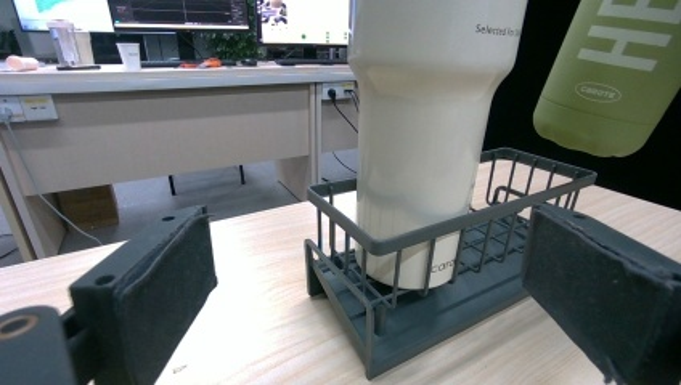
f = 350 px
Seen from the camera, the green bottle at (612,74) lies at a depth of 7.9 inches.
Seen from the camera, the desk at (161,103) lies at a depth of 51.9 inches.
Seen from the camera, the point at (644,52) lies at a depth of 7.6 inches.
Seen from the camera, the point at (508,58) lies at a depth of 7.1 inches.
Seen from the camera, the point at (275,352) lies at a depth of 9.6 inches.
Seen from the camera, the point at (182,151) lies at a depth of 56.1 inches.
